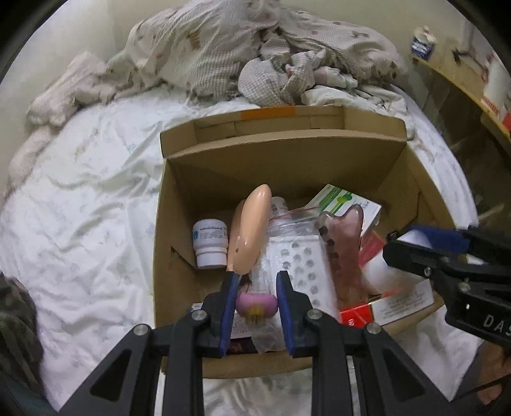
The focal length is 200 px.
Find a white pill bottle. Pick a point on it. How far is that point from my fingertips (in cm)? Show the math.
Where the fingertips would meet: at (256, 276), depth ~ 13.1 cm
White pill bottle: at (210, 243), depth ~ 19.8 cm
Ahead = object depth - fingertip depth = 19.8 - 13.1 = 6.7 cm
Right of the fingertips ~ -4.7 cm
Down from the fingertips ~ -1.6 cm
Straight-line distance = sqrt(ahead**2 + right**2 + down**2) = sqrt(6.7**2 + (-4.7)**2 + (-1.6)**2) = 8.3 cm
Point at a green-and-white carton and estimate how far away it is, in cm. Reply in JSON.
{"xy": [345, 202], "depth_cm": 21.3}
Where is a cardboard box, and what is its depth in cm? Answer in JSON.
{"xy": [281, 141], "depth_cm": 17.5}
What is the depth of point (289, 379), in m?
0.155
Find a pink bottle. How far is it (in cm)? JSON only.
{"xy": [256, 306], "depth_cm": 10.3}
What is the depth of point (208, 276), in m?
0.214
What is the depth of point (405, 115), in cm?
35.2
